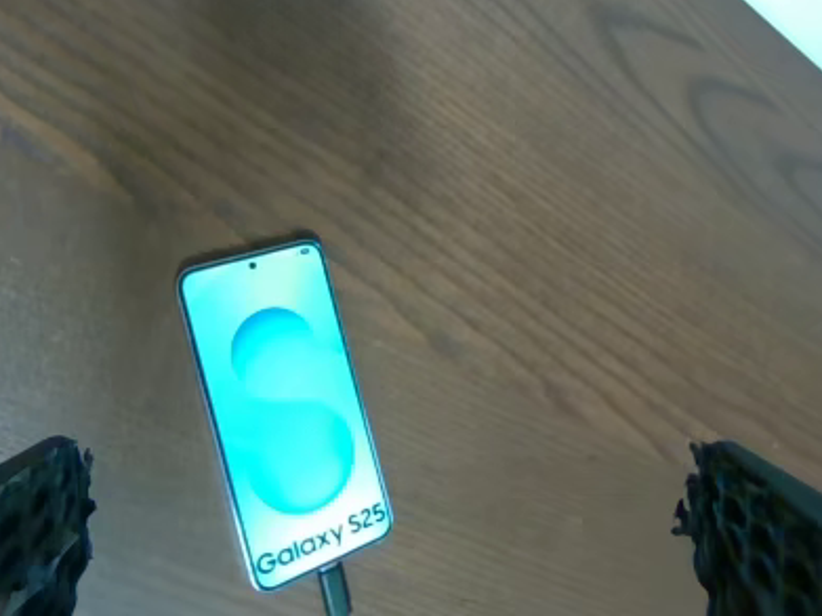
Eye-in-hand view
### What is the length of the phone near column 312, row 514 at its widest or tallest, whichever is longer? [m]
0.15 m

